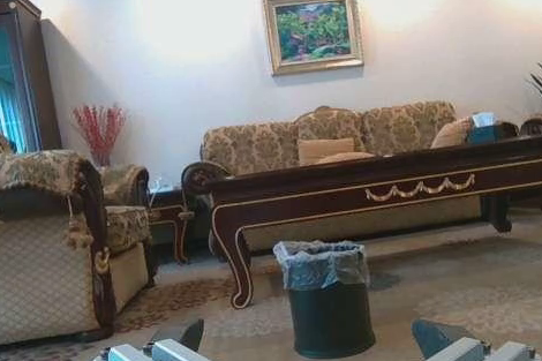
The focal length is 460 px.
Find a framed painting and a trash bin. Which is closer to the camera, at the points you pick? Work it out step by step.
Framed painting: at (313, 28), depth ≈ 383.9 cm
Trash bin: at (325, 275), depth ≈ 113.4 cm
Compare the depths: 113.4 < 383.9
Closer: trash bin
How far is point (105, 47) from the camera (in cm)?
370.9
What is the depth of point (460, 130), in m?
3.261
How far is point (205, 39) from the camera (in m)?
3.777
